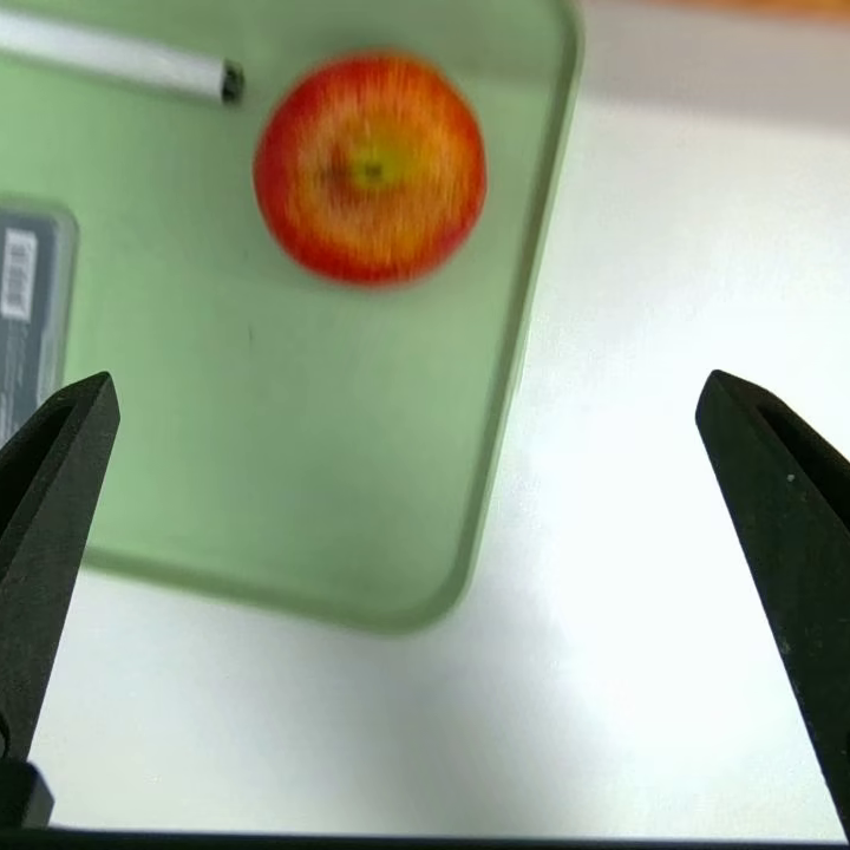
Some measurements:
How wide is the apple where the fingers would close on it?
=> 72mm
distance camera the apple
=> 236mm
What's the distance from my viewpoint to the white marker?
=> 295mm
